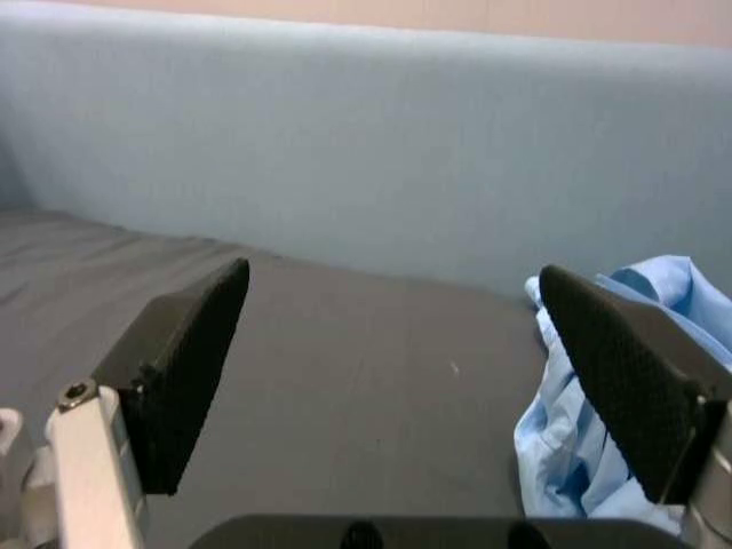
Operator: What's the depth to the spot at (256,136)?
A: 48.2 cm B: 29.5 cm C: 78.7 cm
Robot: C
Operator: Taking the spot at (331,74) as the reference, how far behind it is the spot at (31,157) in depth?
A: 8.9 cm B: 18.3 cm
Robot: B
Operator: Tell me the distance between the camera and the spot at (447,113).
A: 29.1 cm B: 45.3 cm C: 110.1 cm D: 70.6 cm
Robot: D
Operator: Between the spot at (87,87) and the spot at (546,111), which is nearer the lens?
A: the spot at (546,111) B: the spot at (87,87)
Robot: A
